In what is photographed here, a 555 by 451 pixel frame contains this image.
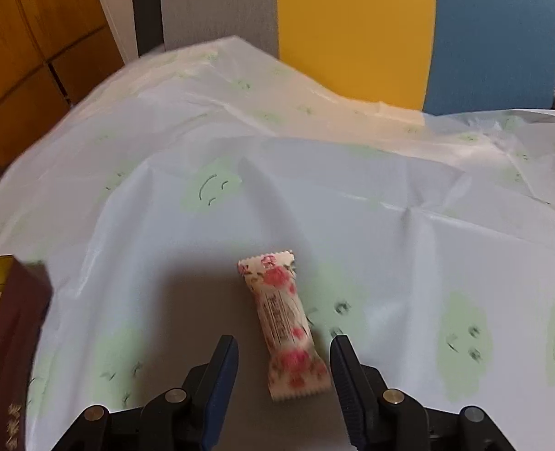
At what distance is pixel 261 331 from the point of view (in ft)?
0.488

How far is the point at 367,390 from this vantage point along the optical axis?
0.243ft

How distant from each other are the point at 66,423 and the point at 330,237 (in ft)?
0.753

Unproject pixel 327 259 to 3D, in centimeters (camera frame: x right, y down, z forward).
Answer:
(3.1, 2.1, 17.0)

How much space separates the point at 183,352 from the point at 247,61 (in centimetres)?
61.0

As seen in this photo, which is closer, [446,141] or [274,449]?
[274,449]

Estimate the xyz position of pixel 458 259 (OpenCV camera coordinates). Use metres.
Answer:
(0.124, 0.019, 0.162)

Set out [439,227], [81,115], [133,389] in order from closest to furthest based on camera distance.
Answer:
[133,389]
[439,227]
[81,115]

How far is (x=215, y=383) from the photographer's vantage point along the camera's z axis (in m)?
0.078

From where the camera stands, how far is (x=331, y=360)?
0.106 m

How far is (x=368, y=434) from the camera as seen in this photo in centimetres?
5.8

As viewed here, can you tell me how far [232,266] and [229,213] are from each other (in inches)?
1.75

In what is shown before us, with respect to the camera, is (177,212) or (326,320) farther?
(177,212)

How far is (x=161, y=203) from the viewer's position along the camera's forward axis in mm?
210

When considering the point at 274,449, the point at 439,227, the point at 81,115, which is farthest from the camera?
the point at 81,115

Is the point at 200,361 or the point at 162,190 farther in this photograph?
the point at 162,190

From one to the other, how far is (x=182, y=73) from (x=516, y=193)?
524 mm

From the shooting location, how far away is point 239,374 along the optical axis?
13.5 centimetres

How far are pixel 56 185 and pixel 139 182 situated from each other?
0.192 meters

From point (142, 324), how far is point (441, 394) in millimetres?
185

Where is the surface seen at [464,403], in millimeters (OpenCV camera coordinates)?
(107, 96, 108)

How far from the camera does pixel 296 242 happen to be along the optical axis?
179 mm

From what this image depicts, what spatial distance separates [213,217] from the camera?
0.201 metres
